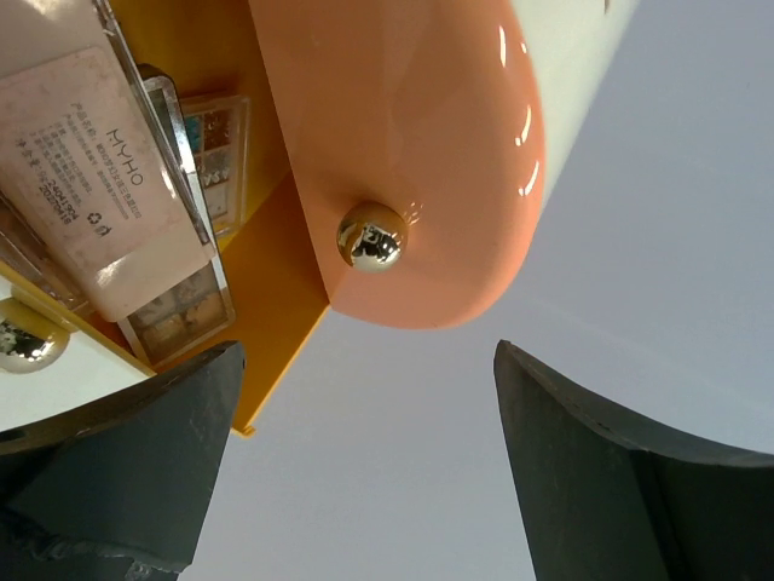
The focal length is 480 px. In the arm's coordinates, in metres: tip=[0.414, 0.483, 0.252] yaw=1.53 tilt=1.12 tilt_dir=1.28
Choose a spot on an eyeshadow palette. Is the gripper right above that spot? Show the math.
Eyeshadow palette: at (215, 120)
Spot straight below the gripper: (168, 254)
Gap right in the image ~ 0.070 m
Gap up in the image ~ -0.013 m (measured in the arm's xy plane; from this camera angle, the point appears above the landing spot)
Image right, in the arm's axes = (cos(yaw), sin(yaw)) = (cos(1.53), sin(1.53)) = (0.041, 0.999)
Image up, in the arm's axes = (-sin(yaw), cos(yaw)) = (-0.999, 0.041)
Move = gap right * image right + gap up * image up = 0.070 * (0.041, 0.999) + (-0.013) * (-0.999, 0.041) = (0.016, 0.069) m
Target = tip + move = (0.414, 0.483) + (0.016, 0.069) = (0.430, 0.552) m
Distance to move = sqrt(0.016**2 + 0.069**2) = 0.071 m
Lined up (within 0.02 m)? 0.071 >= 0.02, so no
